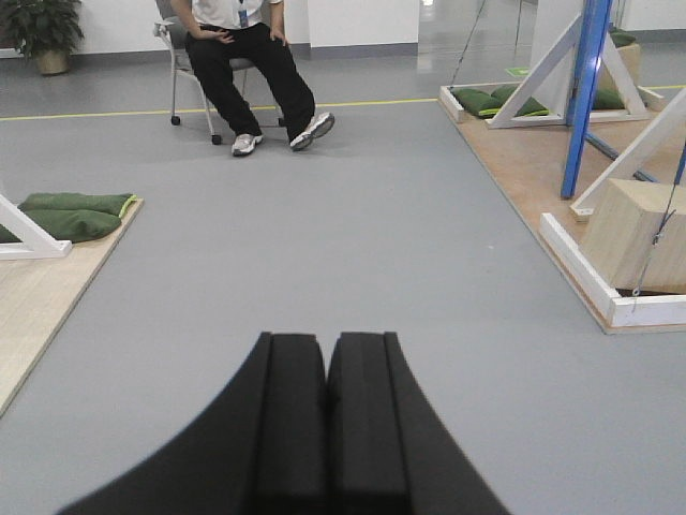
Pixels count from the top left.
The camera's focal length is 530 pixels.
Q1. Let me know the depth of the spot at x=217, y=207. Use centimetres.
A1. ~223.8 centimetres

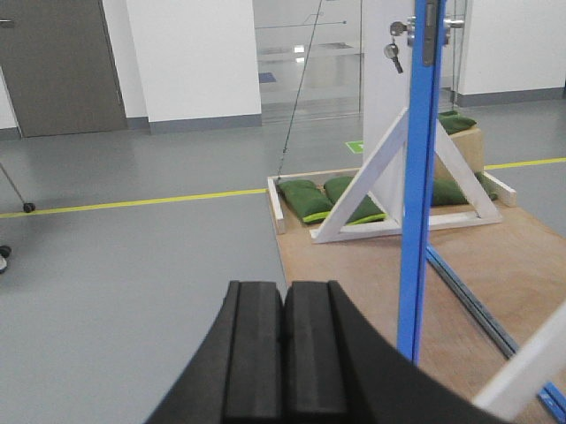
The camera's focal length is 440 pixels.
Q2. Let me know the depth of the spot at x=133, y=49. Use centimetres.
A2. ~374.5 centimetres

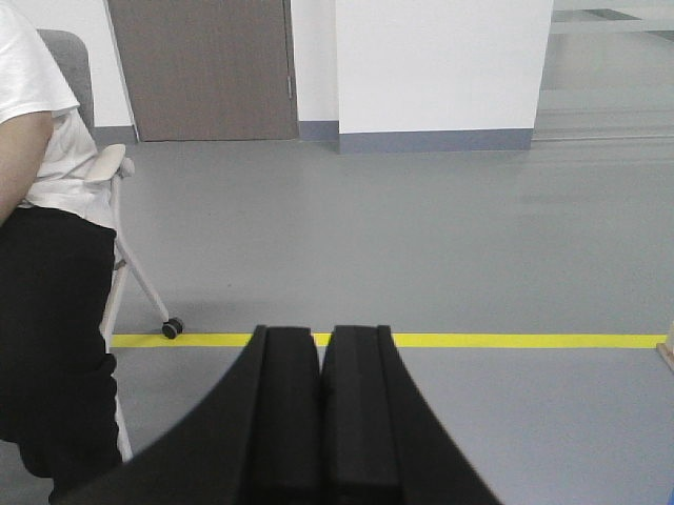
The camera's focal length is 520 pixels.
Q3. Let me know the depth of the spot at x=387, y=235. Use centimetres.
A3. ~193.3 centimetres

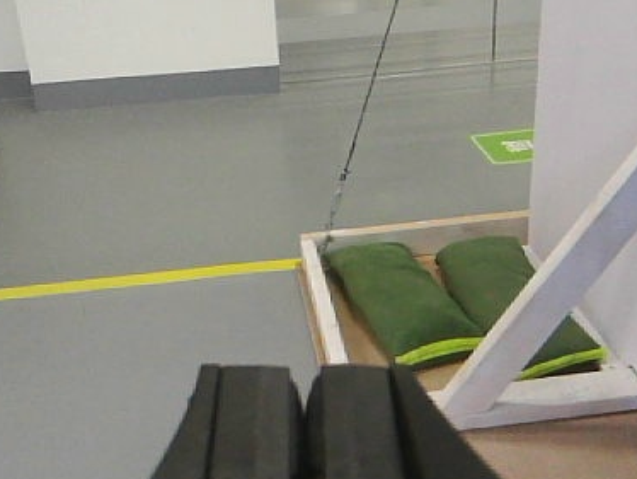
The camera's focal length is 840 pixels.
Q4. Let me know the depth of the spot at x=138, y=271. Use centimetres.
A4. ~208.4 centimetres

